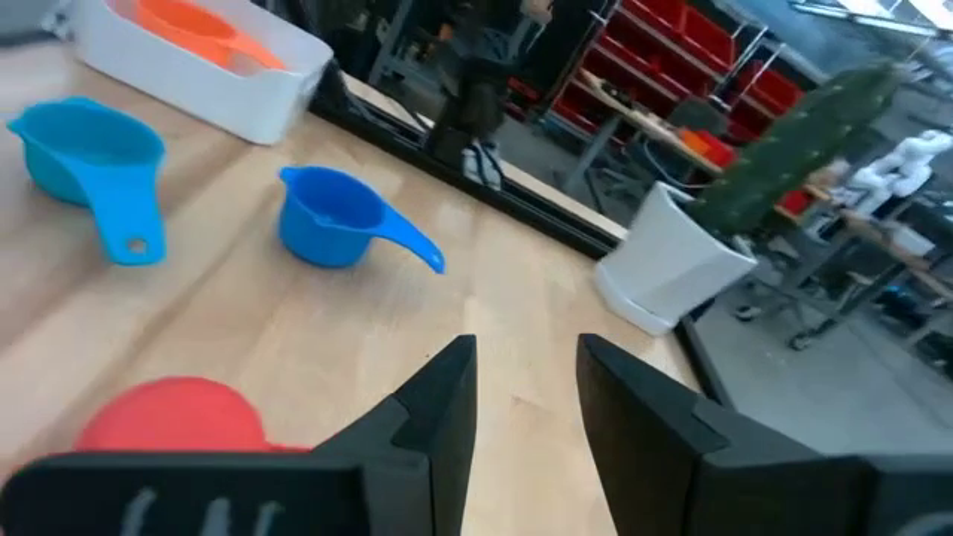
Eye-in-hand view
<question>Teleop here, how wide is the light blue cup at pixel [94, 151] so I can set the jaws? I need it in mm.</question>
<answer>68</answer>
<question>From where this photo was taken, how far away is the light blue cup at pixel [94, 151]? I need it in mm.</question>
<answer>323</answer>
